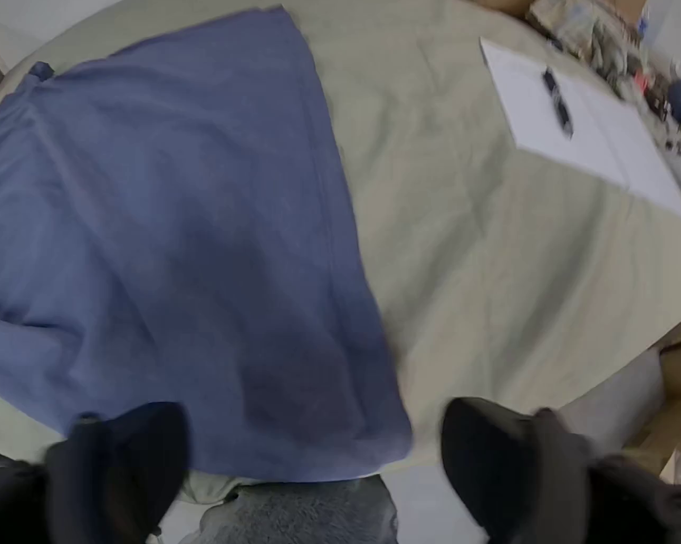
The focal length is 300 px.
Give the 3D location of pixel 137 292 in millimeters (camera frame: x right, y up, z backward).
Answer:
(-118, -13, -148)

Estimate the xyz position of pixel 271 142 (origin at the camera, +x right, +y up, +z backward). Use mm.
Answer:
(-47, 91, -193)

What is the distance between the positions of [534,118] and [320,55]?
8.59 inches

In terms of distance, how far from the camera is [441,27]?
0.296 meters

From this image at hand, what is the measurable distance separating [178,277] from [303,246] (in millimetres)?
74

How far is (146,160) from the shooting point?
186 millimetres

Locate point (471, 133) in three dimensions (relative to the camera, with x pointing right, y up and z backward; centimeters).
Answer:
(10.6, 10.9, -21.0)

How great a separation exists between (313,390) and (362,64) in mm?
276

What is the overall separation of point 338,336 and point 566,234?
0.582 ft

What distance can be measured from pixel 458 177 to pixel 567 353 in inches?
5.38

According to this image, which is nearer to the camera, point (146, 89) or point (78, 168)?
point (78, 168)

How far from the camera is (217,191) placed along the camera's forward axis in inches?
6.91

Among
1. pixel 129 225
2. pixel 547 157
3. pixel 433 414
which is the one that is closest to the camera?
pixel 433 414

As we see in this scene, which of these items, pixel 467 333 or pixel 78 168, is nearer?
pixel 467 333

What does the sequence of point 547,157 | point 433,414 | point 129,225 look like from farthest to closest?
point 547,157 → point 129,225 → point 433,414

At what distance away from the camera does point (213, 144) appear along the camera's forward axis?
19.2 centimetres

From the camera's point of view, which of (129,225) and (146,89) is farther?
(146,89)

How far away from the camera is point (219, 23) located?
0.288 m

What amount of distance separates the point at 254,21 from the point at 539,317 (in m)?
0.437

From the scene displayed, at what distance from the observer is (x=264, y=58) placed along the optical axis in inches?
9.52

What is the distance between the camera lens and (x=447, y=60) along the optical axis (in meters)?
0.256

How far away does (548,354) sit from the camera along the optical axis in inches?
5.85

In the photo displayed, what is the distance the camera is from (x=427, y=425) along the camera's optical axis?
136 millimetres
